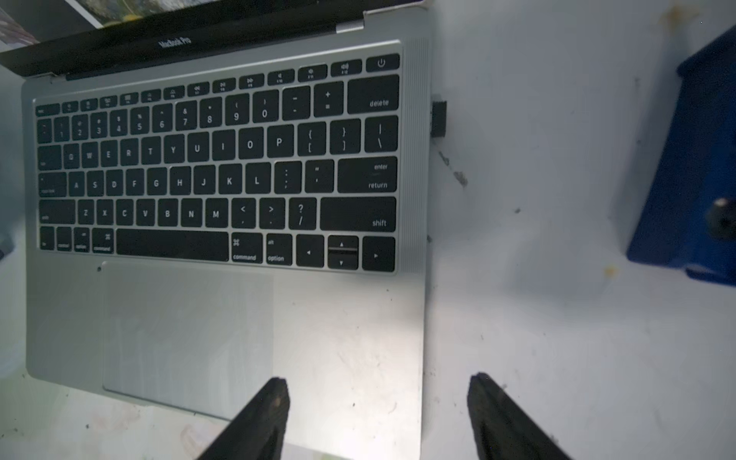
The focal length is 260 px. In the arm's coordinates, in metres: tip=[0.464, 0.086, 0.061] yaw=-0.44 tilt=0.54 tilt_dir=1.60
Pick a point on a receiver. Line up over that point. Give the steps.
Receiver: at (439, 119)
Spot straight below the gripper: (394, 341)
Error right in the picture ~ 0.023 m
Error up in the picture ~ 0.107 m
Picture right, in the arm's axes = (cos(yaw), sin(yaw)) = (cos(-0.44), sin(-0.44)) = (0.905, -0.426)
Picture up, in the arm's axes = (-sin(yaw), cos(yaw)) = (0.426, 0.905)
Move = error right * picture right + error up * picture up = 0.023 * (0.905, -0.426) + 0.107 * (0.426, 0.905) = (0.066, 0.087) m
Goal = tip + move = (0.464, 0.086) + (0.066, 0.087) = (0.530, 0.173) m
Length of the move = sqrt(0.066**2 + 0.087**2) = 0.109 m
Already lined up (within 0.02 m)? 0.109 >= 0.02, so no
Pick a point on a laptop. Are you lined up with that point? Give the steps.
Laptop: at (346, 339)
Spot straight below the gripper: (394, 341)
Error right in the picture ~ -0.027 m
Error up in the picture ~ -0.001 m
Picture right, in the arm's axes = (cos(yaw), sin(yaw)) = (cos(-0.44), sin(-0.44)) = (0.905, -0.426)
Picture up, in the arm's axes = (-sin(yaw), cos(yaw)) = (0.426, 0.905)
Move = error right * picture right + error up * picture up = -0.027 * (0.905, -0.426) + (-0.001) * (0.426, 0.905) = (-0.025, 0.011) m
Goal = tip + move = (0.464, 0.086) + (-0.025, 0.011) = (0.439, 0.097) m
Length of the move = sqrt((-0.025)**2 + 0.011**2) = 0.027 m
Lined up (within 0.02 m)? 0.027 >= 0.02, so no
